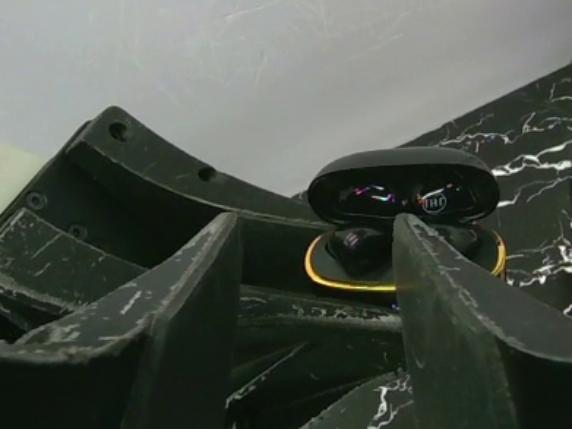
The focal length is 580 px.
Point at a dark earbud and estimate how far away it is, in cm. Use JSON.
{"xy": [362, 249], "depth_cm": 15.6}
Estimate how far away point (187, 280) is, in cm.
10.0
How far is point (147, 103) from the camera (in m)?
0.580
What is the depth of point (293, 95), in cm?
65.1
